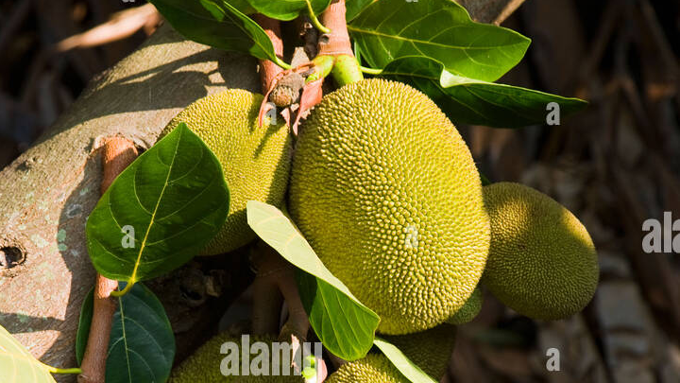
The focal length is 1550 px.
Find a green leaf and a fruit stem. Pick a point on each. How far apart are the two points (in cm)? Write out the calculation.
Green leaf: pixel (480, 95), depth ≈ 115.3 cm
Fruit stem: pixel (91, 380), depth ≈ 107.5 cm
Difference across the image ≈ 35.1 cm
Depth difference = 115.3 − 107.5 = 7.8 cm
Straight-line distance = √(difference across the image² + depth difference²) = √(35.1² + 7.8²) = 36.0 cm
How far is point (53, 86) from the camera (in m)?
2.089
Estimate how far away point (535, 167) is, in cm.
223.9
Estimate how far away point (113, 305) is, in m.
1.090
